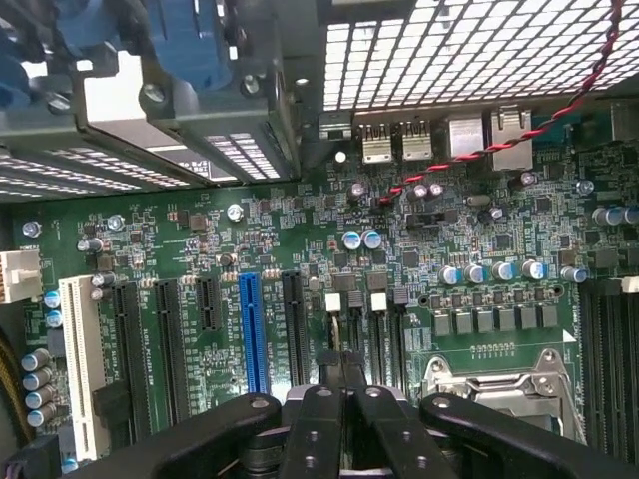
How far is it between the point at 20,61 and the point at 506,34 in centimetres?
10.9

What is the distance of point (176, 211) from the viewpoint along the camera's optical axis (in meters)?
0.191

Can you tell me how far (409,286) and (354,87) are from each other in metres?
0.102

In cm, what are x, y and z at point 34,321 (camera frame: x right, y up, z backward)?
(-14.2, -3.9, -19.4)

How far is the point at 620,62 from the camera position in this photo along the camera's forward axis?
0.124 meters

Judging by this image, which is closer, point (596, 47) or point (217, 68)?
point (217, 68)

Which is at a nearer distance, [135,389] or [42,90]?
[42,90]

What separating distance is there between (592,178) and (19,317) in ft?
0.949

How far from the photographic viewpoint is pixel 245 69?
8.0 centimetres

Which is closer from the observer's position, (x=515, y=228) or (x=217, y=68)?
(x=217, y=68)

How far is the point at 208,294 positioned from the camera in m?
0.185

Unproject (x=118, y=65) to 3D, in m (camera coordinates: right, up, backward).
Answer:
(-0.042, 0.037, -0.081)

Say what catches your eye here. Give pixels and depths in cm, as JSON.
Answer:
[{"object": "motherboard", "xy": [201, 221], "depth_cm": 18.9}]

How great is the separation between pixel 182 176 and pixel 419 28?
0.103 metres

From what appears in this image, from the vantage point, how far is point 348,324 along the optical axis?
0.627 ft

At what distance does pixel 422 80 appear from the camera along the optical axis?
0.128 meters

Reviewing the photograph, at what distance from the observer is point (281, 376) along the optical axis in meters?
0.194

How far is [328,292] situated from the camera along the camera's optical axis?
0.192m
